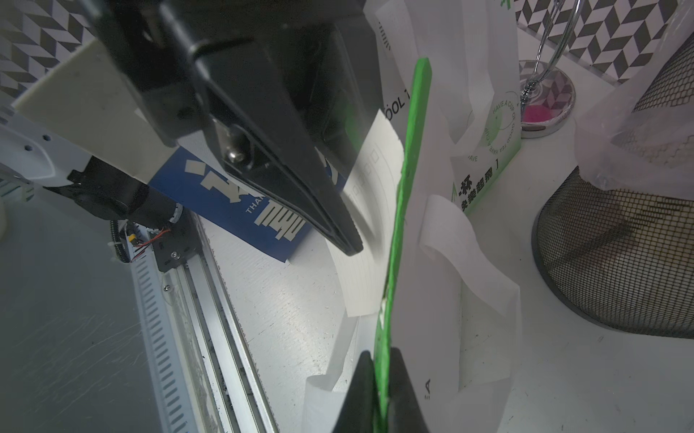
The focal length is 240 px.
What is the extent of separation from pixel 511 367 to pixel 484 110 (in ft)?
0.919

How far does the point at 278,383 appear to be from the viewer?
0.316m

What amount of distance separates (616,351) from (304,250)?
0.416 m

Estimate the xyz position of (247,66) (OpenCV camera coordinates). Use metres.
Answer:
(-0.038, -0.048, 0.078)

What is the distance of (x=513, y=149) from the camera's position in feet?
1.136

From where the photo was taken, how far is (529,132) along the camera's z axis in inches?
15.57

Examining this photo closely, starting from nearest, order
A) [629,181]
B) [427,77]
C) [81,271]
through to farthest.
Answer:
1. [427,77]
2. [629,181]
3. [81,271]

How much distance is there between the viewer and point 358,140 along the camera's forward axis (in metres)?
0.114

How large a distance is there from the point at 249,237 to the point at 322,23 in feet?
0.844

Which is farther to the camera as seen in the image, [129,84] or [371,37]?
[371,37]

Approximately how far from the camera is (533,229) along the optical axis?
345 mm

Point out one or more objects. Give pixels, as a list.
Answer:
- white strap handles (470, 270)

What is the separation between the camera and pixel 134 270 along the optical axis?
1.322 ft

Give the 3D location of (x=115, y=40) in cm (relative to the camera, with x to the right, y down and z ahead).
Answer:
(-7.4, -5.1, 7.2)

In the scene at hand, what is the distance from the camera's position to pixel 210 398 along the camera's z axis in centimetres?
31.5

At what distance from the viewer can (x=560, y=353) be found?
11.49 inches

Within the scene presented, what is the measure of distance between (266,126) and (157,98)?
4.7 cm

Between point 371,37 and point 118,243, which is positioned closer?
point 371,37
